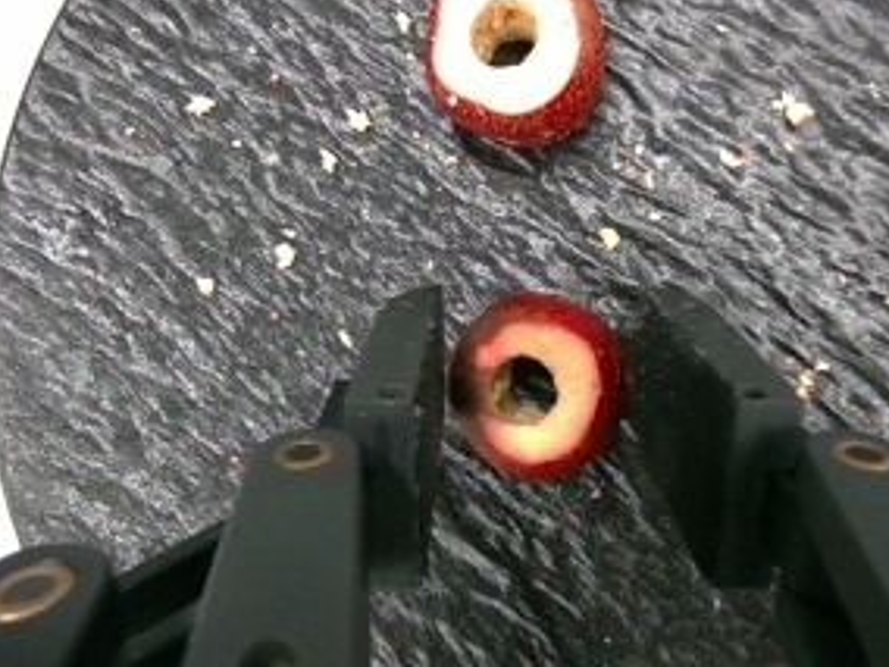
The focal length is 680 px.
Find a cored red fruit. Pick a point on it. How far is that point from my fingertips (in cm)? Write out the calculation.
Where the fingertips would meet: at (534, 330), depth ≈ 11.2 cm
Cored red fruit: at (533, 364), depth ≈ 10.3 cm
Forward = object depth - fingertip depth = 10.3 - 11.2 = -0.9 cm
Right of the fingertips ≈ -0.1 cm
Down from the fingertips ≈ 0.5 cm
Total distance = √(forward² + right² + down²) = √((-0.9)² + (-0.1)² + 0.5²) = 1.0 cm
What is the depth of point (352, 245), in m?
0.129
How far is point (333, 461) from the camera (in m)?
0.068
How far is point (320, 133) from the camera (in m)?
0.130
